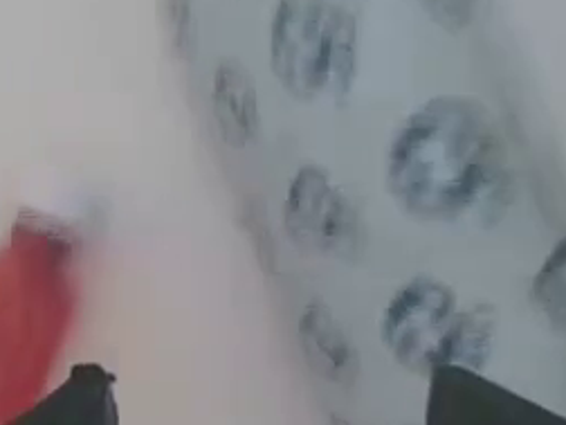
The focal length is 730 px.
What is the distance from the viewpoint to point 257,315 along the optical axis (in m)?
0.285

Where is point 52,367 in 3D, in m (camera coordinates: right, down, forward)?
(-0.092, 0.062, 0.277)

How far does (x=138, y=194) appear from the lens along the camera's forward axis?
28.5 centimetres

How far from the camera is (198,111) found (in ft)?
0.948

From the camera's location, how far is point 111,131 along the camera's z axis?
0.937ft

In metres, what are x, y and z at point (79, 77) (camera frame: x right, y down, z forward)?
(-0.081, -0.053, 0.285)

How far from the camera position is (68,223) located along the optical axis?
0.920ft

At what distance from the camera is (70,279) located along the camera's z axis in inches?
11.06

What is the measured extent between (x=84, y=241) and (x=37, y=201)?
24mm

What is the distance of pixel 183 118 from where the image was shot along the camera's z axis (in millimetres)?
288

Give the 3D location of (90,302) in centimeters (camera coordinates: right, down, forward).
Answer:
(-7.7, 3.6, 28.1)

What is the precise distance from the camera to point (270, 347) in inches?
11.21

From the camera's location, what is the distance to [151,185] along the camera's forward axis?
286 mm
